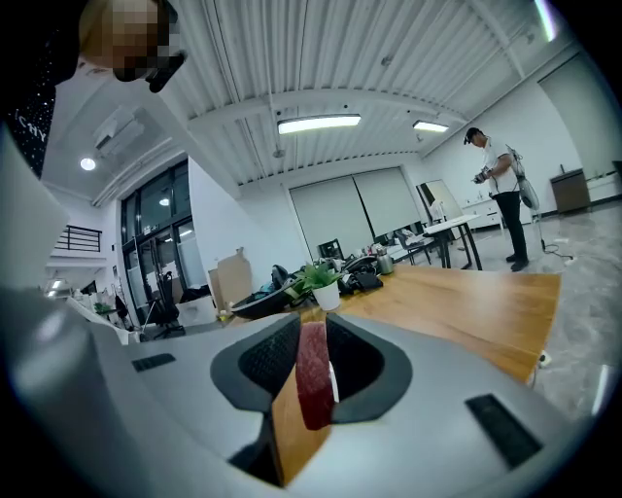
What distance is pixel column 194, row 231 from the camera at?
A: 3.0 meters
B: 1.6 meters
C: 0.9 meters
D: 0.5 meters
A
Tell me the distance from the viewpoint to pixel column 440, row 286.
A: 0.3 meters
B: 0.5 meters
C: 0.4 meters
C
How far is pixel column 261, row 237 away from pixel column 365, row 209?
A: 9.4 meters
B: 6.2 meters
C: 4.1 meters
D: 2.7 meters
D
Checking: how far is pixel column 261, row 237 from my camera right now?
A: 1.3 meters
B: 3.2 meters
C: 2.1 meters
B
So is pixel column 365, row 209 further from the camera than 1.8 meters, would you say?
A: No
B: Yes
B
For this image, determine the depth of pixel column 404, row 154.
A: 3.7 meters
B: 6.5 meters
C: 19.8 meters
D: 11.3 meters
A
